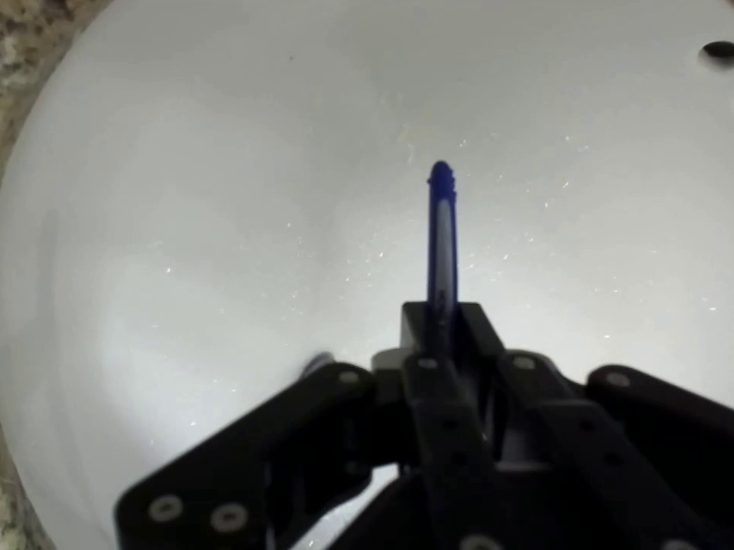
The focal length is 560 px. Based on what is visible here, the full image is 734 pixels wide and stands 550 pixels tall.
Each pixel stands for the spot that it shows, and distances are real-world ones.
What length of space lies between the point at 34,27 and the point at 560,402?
15.9 cm

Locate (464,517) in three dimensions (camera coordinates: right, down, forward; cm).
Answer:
(1.3, 3.2, 7.4)

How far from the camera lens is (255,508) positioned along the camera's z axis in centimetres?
8.5

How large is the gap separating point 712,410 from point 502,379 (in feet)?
0.130

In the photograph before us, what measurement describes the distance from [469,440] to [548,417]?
0.057 feet

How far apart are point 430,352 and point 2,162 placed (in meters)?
0.130

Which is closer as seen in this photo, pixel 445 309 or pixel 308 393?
pixel 308 393

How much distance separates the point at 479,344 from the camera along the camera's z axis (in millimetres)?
144

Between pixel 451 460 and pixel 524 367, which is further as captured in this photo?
pixel 524 367

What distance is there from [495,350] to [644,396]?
34 millimetres

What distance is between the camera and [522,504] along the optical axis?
8.6 cm

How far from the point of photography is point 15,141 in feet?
0.512

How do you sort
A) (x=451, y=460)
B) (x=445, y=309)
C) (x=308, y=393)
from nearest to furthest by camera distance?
(x=451, y=460) < (x=308, y=393) < (x=445, y=309)

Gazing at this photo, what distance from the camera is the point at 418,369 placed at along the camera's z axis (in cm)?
12.5

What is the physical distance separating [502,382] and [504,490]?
4.5 centimetres

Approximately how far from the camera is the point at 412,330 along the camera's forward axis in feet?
0.506

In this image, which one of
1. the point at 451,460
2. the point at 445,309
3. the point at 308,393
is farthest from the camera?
the point at 445,309

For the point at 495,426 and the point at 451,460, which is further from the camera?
the point at 495,426

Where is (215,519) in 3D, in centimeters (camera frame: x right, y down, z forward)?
(-2.3, 3.7, 8.3)

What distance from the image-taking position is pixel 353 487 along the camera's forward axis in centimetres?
12.2

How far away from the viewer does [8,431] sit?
6.90 inches

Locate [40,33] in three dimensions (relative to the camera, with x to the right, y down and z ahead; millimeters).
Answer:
(-87, -65, 147)

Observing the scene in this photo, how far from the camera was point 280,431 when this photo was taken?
101 mm
